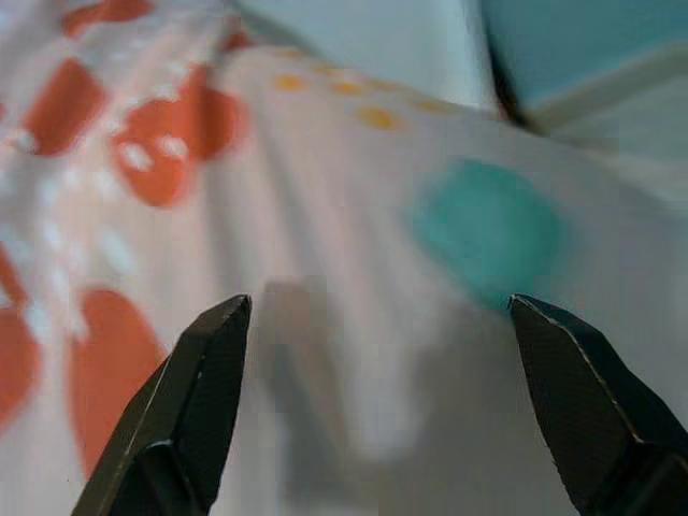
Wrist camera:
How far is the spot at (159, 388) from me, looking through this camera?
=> 77 millimeters
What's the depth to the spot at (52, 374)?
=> 132 millimeters
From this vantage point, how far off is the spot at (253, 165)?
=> 143 millimeters
